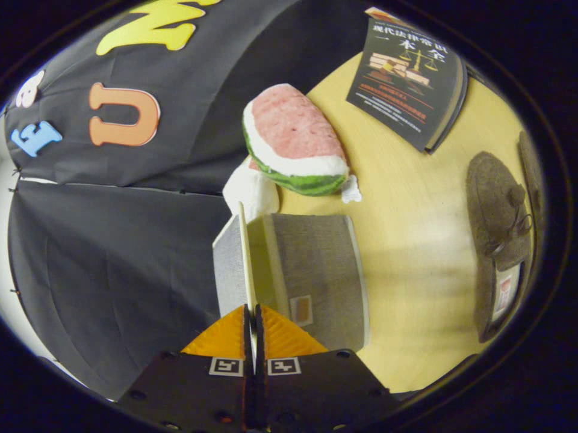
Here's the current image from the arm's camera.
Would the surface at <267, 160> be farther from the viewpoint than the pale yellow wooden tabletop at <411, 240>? Yes
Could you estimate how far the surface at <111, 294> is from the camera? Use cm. 56.2 cm
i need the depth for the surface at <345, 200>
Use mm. 324 mm
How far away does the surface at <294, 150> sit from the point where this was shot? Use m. 0.264 m
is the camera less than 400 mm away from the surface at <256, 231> Yes
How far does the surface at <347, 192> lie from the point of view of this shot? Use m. 0.319 m
